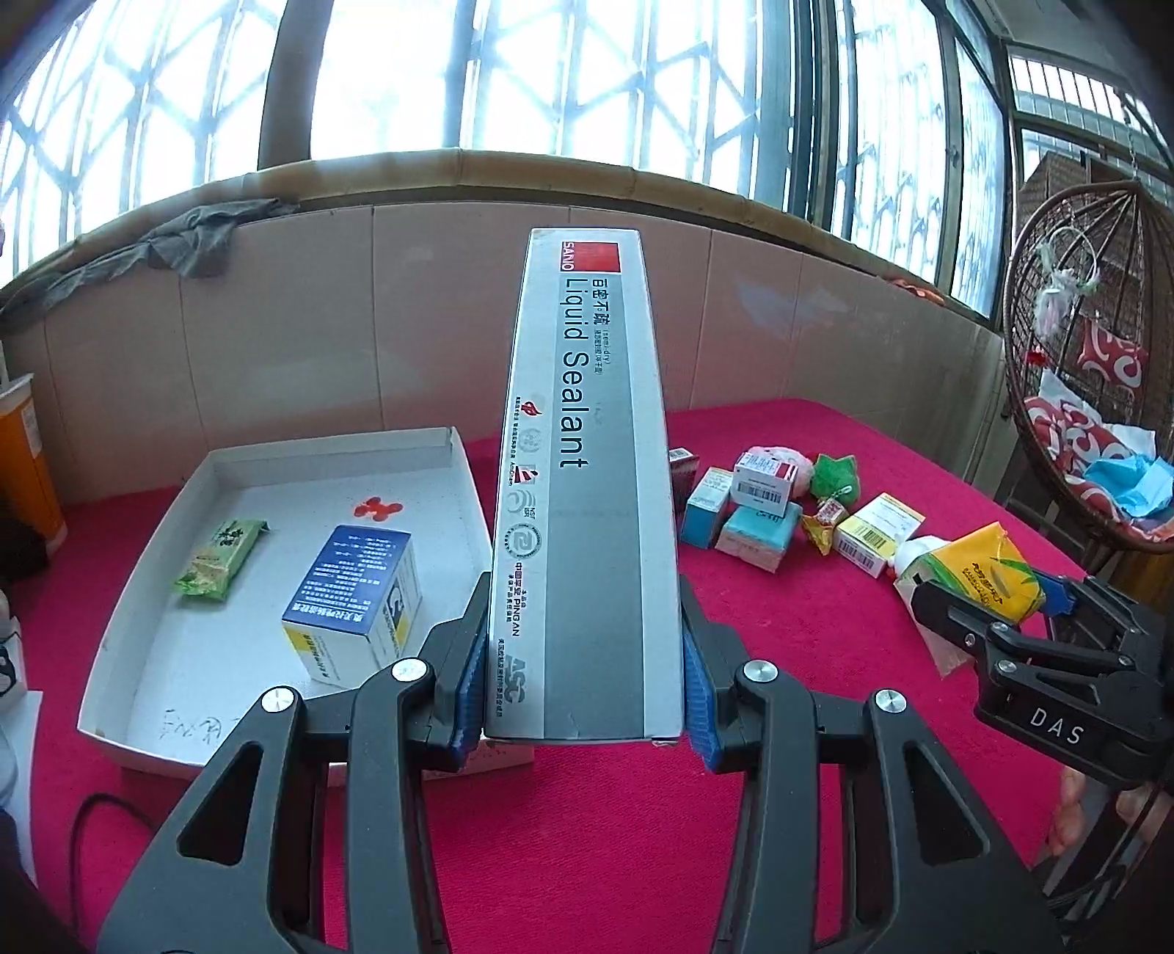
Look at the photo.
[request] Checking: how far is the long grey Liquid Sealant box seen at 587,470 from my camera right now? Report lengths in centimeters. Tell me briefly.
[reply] Roughly 11.0 cm from the viewpoint.
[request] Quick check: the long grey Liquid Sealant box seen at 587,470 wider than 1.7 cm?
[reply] Yes.
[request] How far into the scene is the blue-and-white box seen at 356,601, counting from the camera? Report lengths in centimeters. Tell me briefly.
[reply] Estimated at 19.2 cm.
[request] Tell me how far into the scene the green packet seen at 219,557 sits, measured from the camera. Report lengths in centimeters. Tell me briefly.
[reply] About 24.4 cm.
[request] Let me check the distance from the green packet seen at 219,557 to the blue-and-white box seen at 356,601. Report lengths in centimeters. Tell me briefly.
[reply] Best guess: 15.9 cm.
